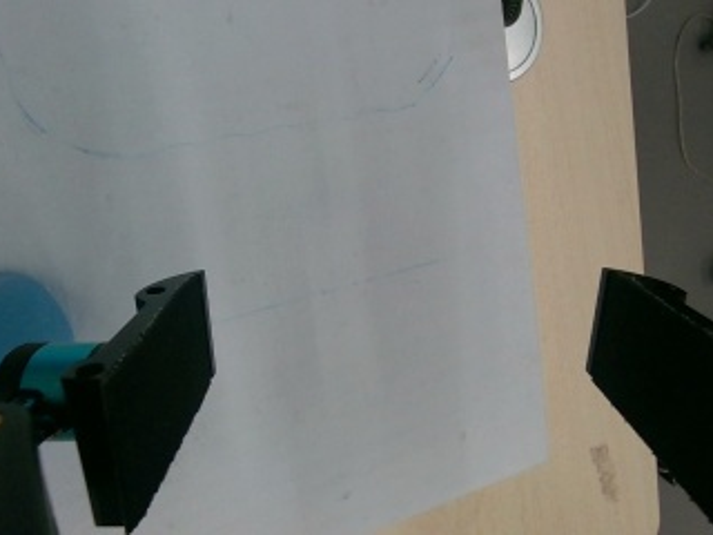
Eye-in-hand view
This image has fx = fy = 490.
depth of the wooden table at x=580, y=277 (cm) = 28.1
straight-line distance the wooden table at x=580, y=277 to the surface at x=313, y=123 (cm) = 17.9
distance between the surface at x=622, y=491 and the surface at x=520, y=507 (cm) = 7.8
the surface at x=313, y=123 depth (cm) = 20.3
more remote of the surface at x=520, y=507 and the surface at x=397, y=491 = surface at x=520, y=507
